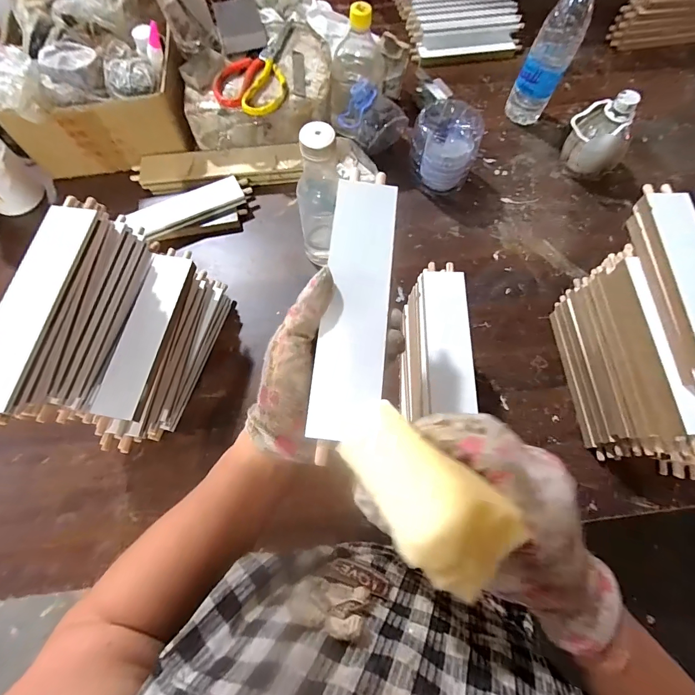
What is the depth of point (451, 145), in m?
0.55
